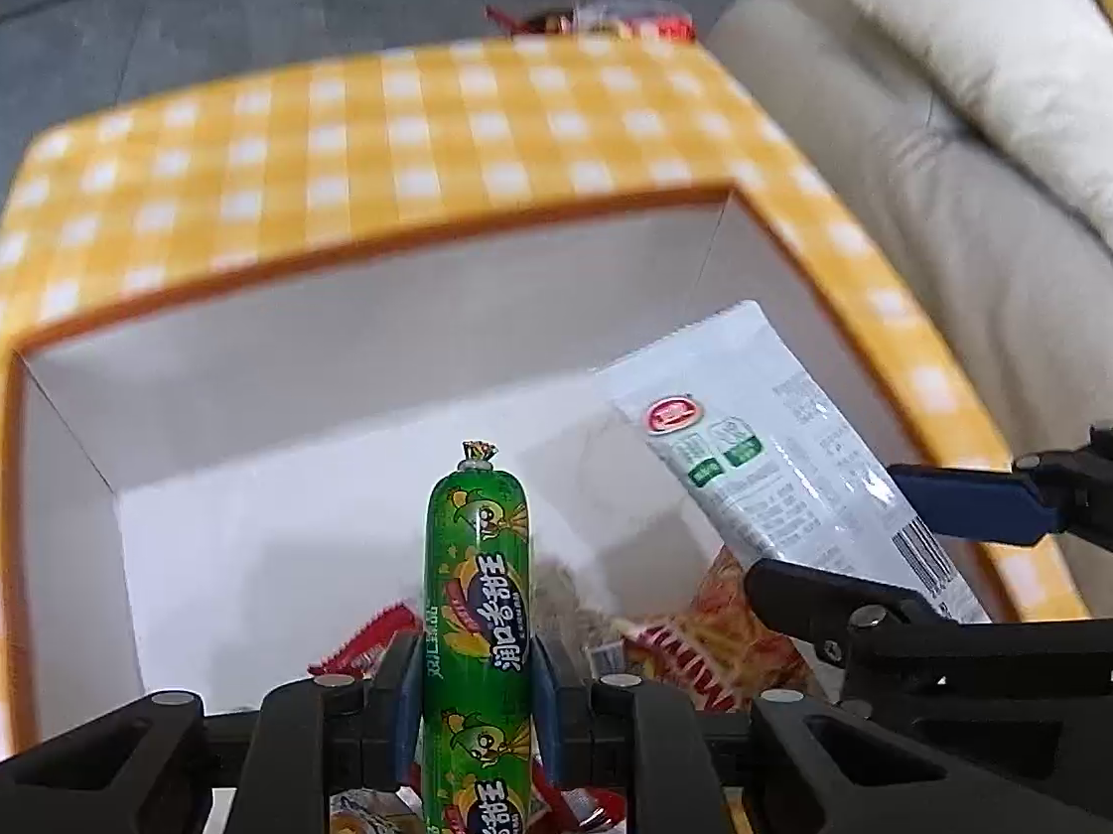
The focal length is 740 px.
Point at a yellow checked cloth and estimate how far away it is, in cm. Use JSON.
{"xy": [383, 130], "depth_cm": 45.9}
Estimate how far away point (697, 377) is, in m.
0.18
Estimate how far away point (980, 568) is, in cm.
20.0
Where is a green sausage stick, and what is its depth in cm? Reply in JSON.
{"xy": [480, 607], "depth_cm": 13.9}
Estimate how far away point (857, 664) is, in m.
0.12
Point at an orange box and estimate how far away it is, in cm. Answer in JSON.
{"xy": [383, 249], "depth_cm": 25.3}
